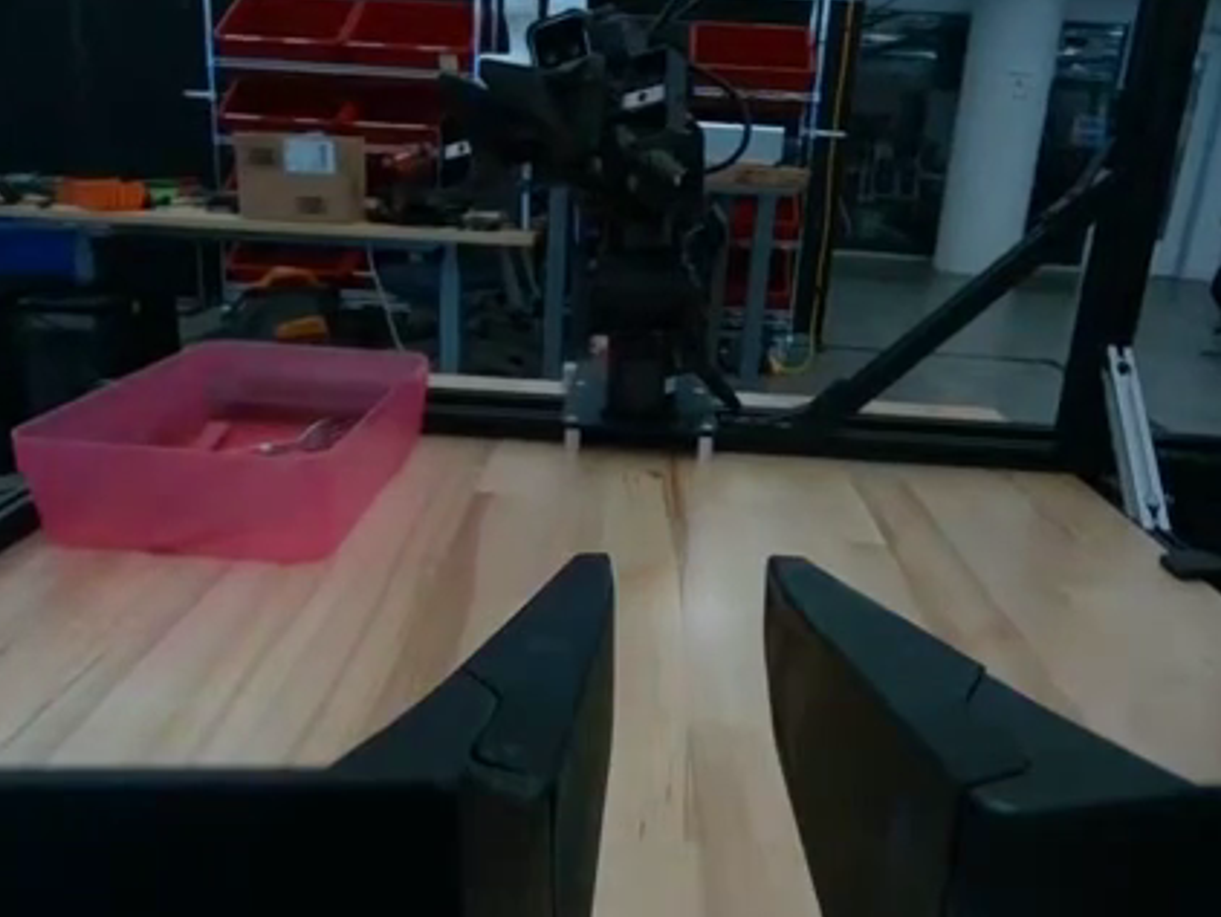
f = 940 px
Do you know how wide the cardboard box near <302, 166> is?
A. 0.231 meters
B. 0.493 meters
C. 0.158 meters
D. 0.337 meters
A

